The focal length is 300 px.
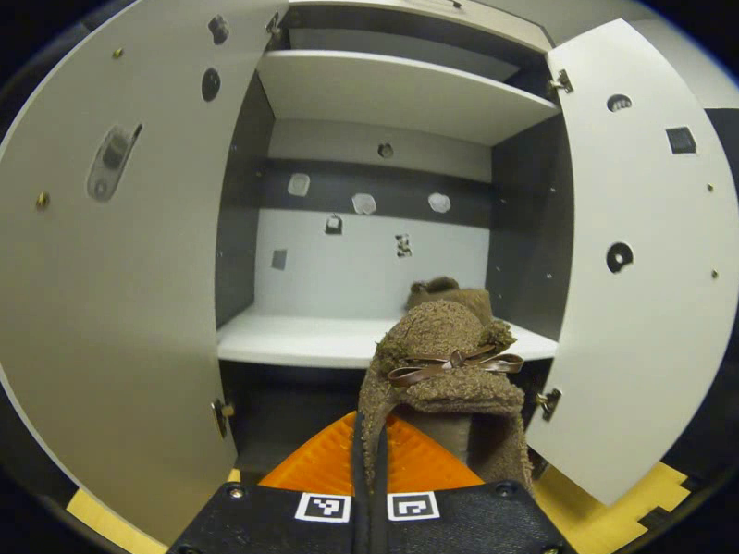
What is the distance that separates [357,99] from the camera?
0.43m

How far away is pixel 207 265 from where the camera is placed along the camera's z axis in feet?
0.83

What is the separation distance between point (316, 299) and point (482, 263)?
1.173 ft

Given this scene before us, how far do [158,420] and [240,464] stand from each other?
0.696ft

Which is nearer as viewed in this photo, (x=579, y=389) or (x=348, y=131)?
(x=579, y=389)

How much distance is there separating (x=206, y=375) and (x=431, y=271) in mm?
467

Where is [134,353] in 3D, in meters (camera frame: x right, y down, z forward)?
(-0.143, 0.051, 0.132)

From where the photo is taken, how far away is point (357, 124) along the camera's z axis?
51.8cm

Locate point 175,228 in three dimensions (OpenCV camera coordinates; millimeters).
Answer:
(-144, -42, 183)

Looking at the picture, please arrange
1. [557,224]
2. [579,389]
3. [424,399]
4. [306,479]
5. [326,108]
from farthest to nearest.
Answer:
[326,108] > [557,224] > [579,389] > [424,399] > [306,479]

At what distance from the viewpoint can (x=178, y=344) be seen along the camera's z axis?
195 millimetres

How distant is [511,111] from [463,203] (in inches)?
9.61

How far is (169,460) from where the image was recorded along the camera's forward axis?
0.14 metres

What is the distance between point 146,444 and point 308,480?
0.477 ft

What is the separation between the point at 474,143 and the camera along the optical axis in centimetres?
55.4

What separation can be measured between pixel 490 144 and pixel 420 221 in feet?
0.88

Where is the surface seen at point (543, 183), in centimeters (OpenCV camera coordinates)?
(28.5, -17.6, 40.4)

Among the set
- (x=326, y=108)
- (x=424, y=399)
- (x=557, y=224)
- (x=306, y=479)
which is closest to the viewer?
(x=306, y=479)

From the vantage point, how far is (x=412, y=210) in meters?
0.56

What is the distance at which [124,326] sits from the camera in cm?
12.4

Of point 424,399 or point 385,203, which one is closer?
point 424,399

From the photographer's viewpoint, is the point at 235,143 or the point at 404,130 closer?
the point at 235,143

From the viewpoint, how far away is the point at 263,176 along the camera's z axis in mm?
506
